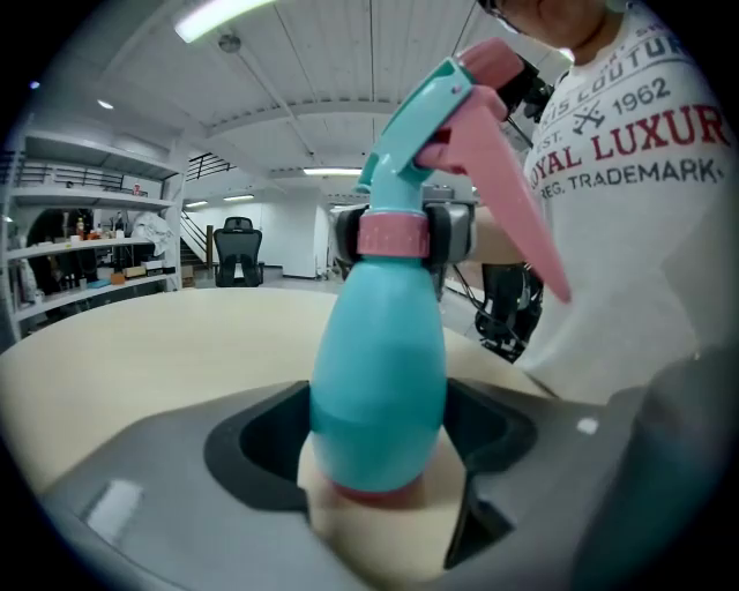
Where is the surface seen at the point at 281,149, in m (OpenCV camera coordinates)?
(-1.781, -2.815, 2.516)

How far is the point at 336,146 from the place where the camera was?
253.5cm

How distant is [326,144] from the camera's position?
8.183 ft

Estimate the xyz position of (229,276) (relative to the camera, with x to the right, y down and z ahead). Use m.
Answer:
(-1.573, -0.215, 1.569)

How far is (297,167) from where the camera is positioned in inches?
130.46

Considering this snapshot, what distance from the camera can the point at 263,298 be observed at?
0.46 metres

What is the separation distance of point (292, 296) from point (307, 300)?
0.06m

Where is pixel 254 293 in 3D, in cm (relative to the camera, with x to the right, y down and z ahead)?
(-37.2, -0.8, 48.1)

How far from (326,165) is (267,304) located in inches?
164.28

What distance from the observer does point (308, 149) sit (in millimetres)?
2613

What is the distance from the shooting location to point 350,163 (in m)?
3.19

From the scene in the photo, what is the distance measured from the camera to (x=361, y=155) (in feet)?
9.32

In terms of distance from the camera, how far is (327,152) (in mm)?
2771

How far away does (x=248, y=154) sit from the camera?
2479mm
